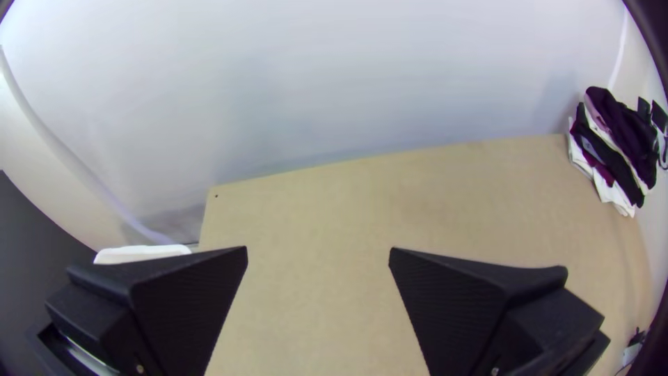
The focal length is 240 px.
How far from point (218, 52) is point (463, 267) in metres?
0.428

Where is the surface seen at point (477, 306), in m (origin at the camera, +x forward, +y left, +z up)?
(0.049, -0.043, -0.030)

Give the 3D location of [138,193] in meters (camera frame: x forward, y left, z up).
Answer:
(0.560, 0.523, -0.004)

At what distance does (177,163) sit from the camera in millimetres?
511

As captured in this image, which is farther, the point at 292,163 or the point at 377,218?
the point at 292,163

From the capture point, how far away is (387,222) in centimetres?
38.3

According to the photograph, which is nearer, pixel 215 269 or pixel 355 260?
pixel 215 269

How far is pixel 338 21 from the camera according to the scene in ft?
1.035

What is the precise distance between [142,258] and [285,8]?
0.601 m

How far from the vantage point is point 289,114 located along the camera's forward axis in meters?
0.462

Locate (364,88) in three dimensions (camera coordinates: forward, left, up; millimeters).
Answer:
(428, -93, 201)

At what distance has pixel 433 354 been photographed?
65 millimetres

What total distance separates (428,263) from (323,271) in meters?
0.300

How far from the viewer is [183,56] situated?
31.6 centimetres

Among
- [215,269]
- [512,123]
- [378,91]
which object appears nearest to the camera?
[215,269]

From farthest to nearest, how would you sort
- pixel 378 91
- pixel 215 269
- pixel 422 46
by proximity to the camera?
pixel 378 91, pixel 422 46, pixel 215 269

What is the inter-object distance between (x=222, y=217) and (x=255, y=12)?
38.0 cm

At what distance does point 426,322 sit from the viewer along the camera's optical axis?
0.235ft

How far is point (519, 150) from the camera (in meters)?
0.406

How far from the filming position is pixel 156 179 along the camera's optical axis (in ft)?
1.757

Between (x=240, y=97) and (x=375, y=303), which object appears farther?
(x=240, y=97)

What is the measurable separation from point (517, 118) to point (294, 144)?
63.2cm

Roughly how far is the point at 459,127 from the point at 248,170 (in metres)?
0.538
